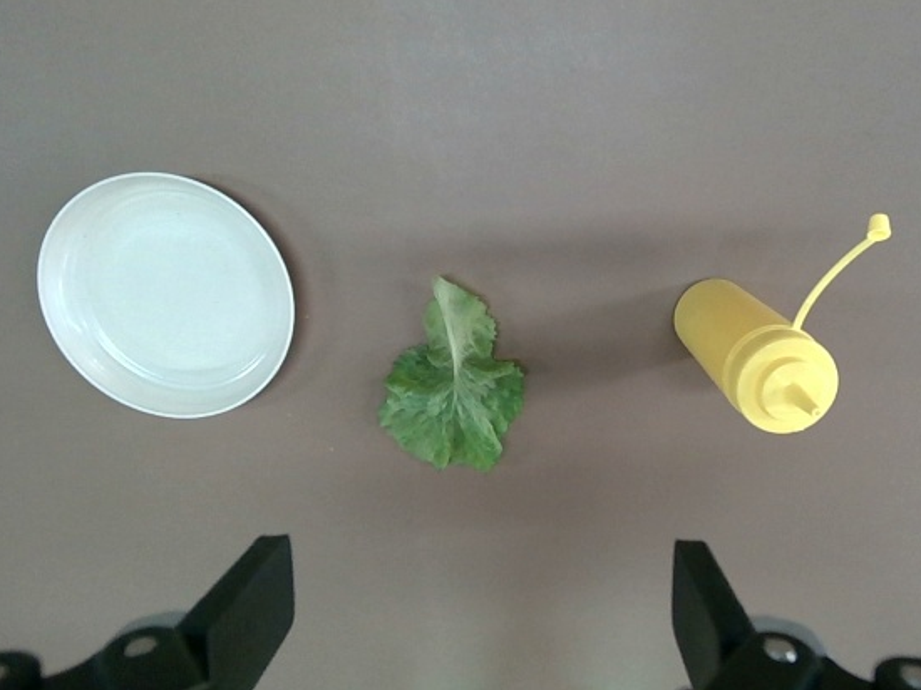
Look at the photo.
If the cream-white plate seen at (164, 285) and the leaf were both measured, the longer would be the cream-white plate.
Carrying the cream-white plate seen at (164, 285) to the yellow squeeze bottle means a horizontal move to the right in the frame.
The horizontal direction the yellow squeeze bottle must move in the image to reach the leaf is left.
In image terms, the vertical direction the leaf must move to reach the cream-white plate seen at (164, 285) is up.
